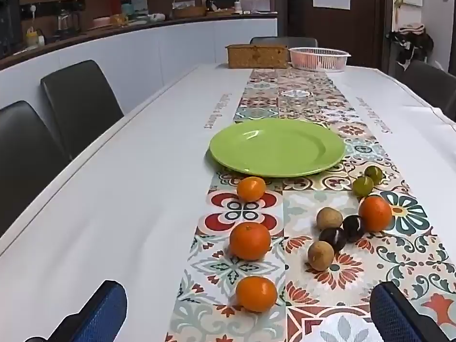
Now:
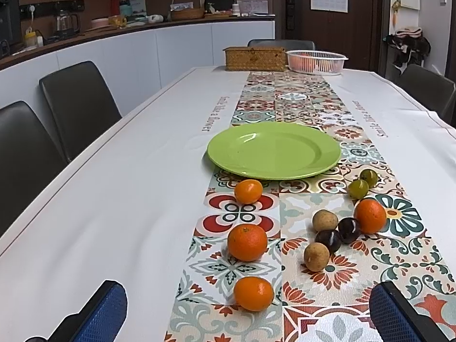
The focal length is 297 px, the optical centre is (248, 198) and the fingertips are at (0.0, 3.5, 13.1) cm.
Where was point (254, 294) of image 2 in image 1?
[257, 294]
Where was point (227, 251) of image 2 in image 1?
[229, 249]
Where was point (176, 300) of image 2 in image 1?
[177, 301]
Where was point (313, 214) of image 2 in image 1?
[317, 212]
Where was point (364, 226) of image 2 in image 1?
[369, 224]
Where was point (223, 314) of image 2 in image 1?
[225, 314]
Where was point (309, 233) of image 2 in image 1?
[313, 231]
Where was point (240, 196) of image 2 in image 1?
[243, 194]
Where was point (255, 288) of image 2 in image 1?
[258, 287]
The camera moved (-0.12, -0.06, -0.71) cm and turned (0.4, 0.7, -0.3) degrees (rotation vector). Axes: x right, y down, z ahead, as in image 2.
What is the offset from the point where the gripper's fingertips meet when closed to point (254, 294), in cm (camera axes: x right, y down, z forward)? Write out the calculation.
In image 1: (257, 294)
Lens distortion: small
Without the rotation = (257, 294) rotated by (-0.4, -0.7, 0.3) degrees = (253, 296)
Parallax in y = 296 - 294 = 2 px, too small to triangulate
Depth ≈ 24.0 cm
Right of the camera ≈ 0.5 cm
Down from the camera ≈ 8.0 cm
Offset = (right, down, depth) - fingertips = (0.5, 8.0, 24.0) - (0.0, 3.5, 13.1) = (0.5, 4.5, 10.9) cm
Would the fingertips close on that exact spot? no
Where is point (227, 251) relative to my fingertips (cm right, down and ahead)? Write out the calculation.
In image 1: (229, 249)
Lens distortion: small
Without the rotation = (229, 249) rotated by (-0.4, -0.7, 0.3) degrees = (225, 251)
Parallax in x = 225 - 227 = -2 px, too small to triangulate
Depth ≈ 31.6 cm
Right of the camera = (x - centre x) × depth / focal length = (227 - 248) × 31.6 / 297 = -2.2 cm
Down from the camera = (y - centre y) × depth / focal length = (251 - 198) × 31.6 / 297 = 5.6 cm
Offset = (right, down, depth) - fingertips = (-2.2, 5.6, 31.6) - (0.0, 3.5, 13.1) = (-2.2, 2.1, 18.5) cm
Would the fingertips close on that exact spot? no
